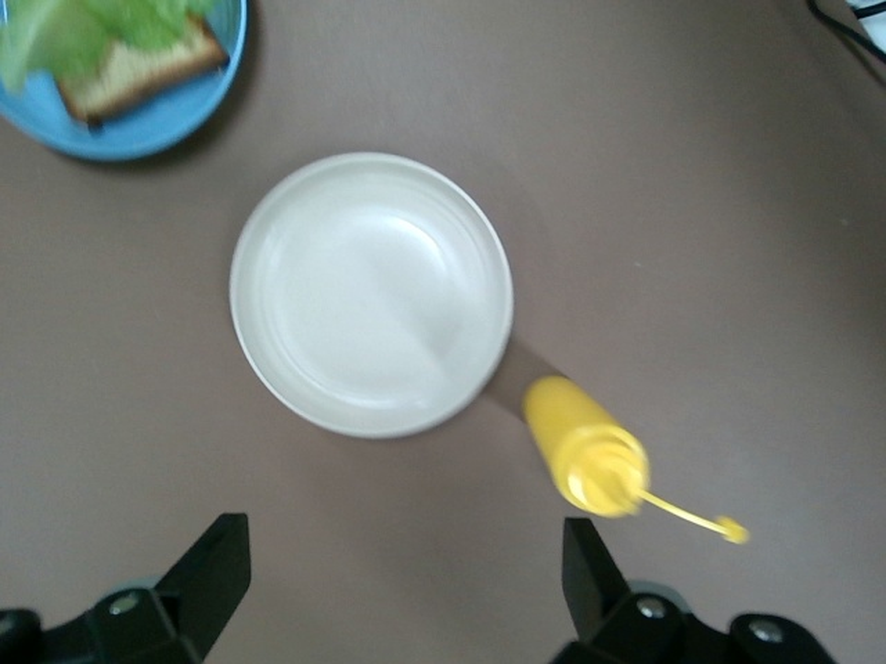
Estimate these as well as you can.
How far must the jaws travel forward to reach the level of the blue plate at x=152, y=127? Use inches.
9.4 in
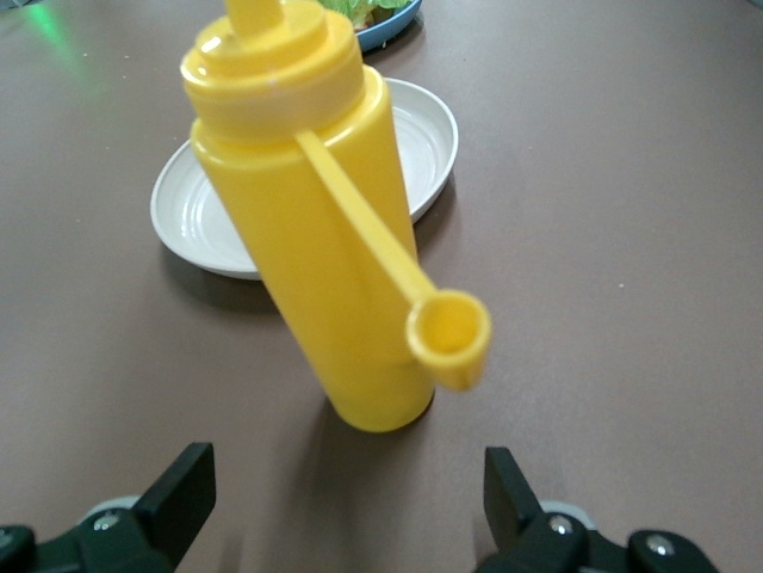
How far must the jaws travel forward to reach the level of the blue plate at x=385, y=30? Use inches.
11.1 in
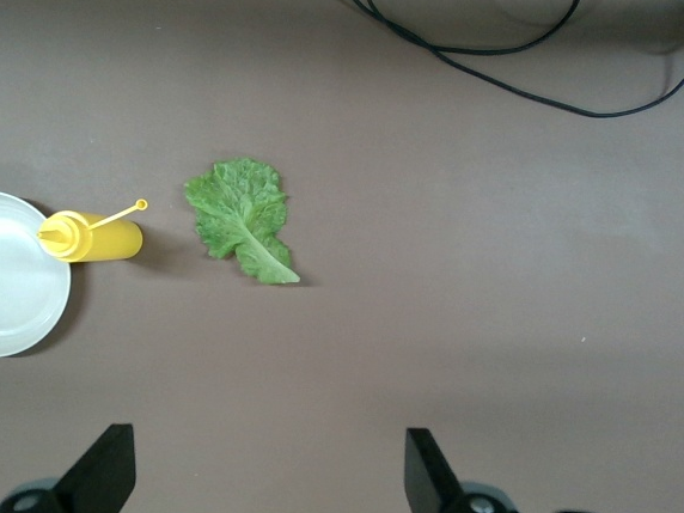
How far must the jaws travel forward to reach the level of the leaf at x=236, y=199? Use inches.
15.6 in
